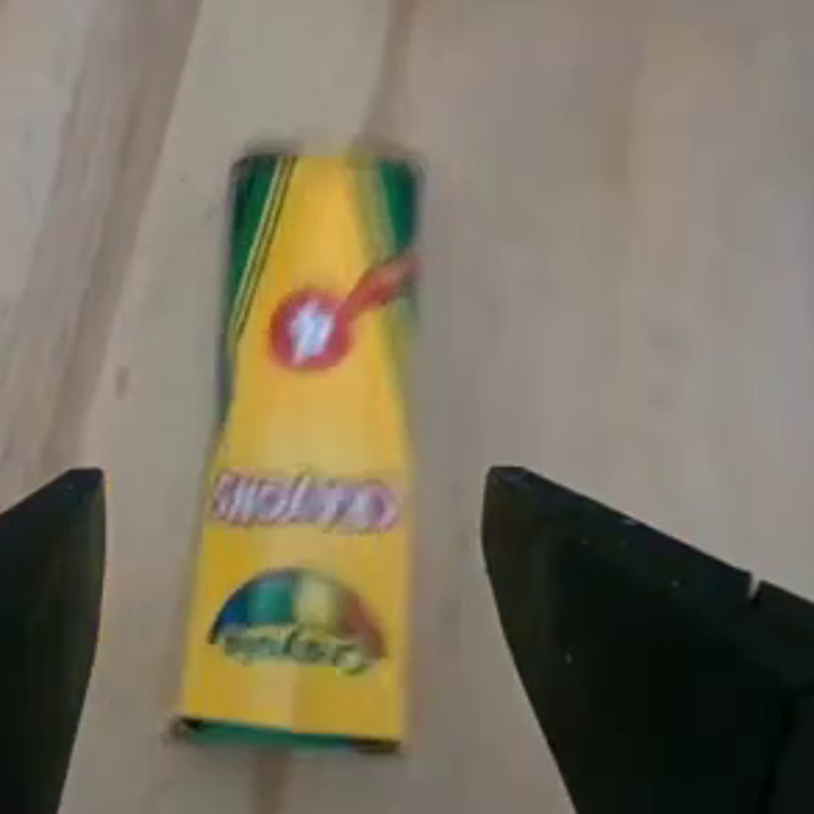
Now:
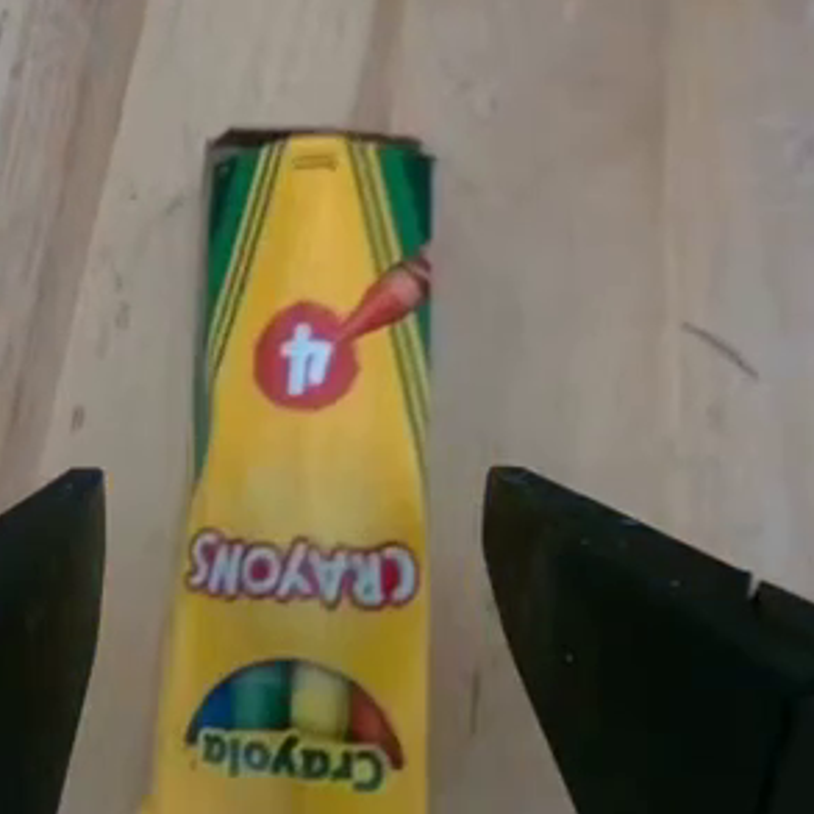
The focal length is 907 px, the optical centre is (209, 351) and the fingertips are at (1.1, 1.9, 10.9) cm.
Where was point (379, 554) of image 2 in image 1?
[369, 487]
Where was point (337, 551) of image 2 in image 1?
[334, 485]
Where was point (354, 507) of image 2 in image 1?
[349, 450]
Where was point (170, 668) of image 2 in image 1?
[197, 581]
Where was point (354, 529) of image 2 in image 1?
[348, 468]
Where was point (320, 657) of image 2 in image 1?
[319, 567]
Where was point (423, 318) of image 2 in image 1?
[413, 298]
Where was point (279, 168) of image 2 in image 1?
[290, 181]
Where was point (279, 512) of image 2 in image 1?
[286, 455]
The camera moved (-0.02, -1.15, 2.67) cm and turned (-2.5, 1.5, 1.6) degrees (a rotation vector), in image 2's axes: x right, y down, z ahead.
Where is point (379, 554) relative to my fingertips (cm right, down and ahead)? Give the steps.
Same point in image 1: (369, 487)
Lens distortion: small
Corrected for the turn = (369, 487) rotated by (2.5, -1.5, -1.6) degrees = (347, 442)
Parallax in y = 442 − 554 = -112 px
Pixels from centre = 442 − 351 = 91 px
Depth = (focal length × move down − pixels from centre × move ahead) ÷ parallax = (907 × (-1.15) − 91 × 2.67) ÷ (-112) = (-1043.05 − 242.97) ÷ (-112) = -1286.02 ÷ (-112) = 11.5 cm
Right of the camera = (x − centre x) × depth ÷ focal length = (379 − 209) × 11.5 ÷ 907 = 2.2 cm
Down from the camera = (y − centre y) × depth ÷ focal length = (554 − 351) × 11.5 ÷ 907 = 2.6 cm
From the fingertips = (right, down, depth) − fingertips = (2.2, 2.6, 11.5) − (1.1, 1.9, 10.9) = (1.1, 0.7, 0.6) cm
Would the fingertips close on that exact spot? yes
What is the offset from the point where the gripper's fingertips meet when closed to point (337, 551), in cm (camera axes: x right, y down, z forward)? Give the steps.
Same point in image 1: (334, 485)
Lens distortion: small
Corrected for the turn = (334, 485) rotated by (2.5, -1.5, -1.6) degrees = (312, 441)
Parallax in y = 441 − 551 = -110 px
Pixels from centre = 441 − 351 = 90 px
Depth = (focal length × move down − pixels from centre × move ahead) ÷ parallax = (907 × (-1.15) − 90 × 2.67) ÷ (-110) = (-1043.05 − 240.3) ÷ (-110) = -1283.35 ÷ (-110) = 11.7 cm
Right of the camera = (x − centre x) × depth ÷ focal length = (337 − 209) × 11.7 ÷ 907 = 1.7 cm
Down from the camera = (y − centre y) × depth ÷ focal length = (551 − 351) × 11.7 ÷ 907 = 2.6 cm
From the fingertips = (right, down, depth) − fingertips = (1.7, 2.6, 11.7) − (1.1, 1.9, 10.9) = (0.6, 0.7, 0.8) cm
Would the fingertips close on that exact spot? yes
